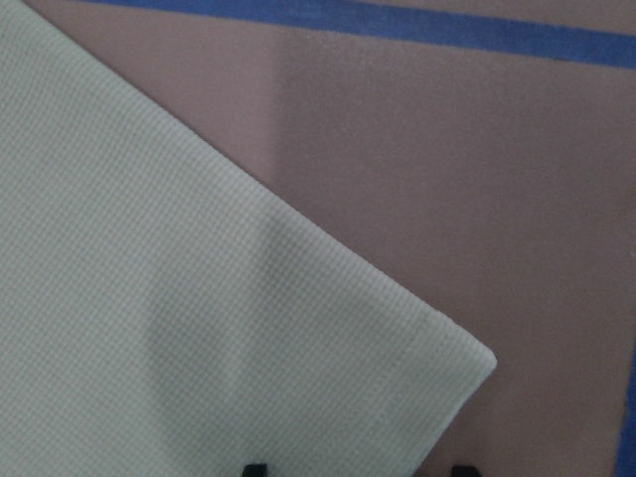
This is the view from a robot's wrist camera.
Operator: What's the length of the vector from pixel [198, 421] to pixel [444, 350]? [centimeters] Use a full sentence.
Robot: The direct distance between pixel [198, 421] and pixel [444, 350] works out to 8.2 cm.
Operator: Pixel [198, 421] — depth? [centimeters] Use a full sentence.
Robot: The estimated depth of pixel [198, 421] from the camera is 14.9 cm.
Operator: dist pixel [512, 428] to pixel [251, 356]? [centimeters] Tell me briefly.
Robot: Straight-line distance, pixel [512, 428] to pixel [251, 356]: 8.6 cm.
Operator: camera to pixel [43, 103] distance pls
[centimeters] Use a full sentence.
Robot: The z-distance from the camera to pixel [43, 103] is 14.9 cm.
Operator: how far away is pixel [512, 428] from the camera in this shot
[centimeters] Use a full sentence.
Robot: From the viewpoint of this photo, pixel [512, 428] is 14.6 cm away.
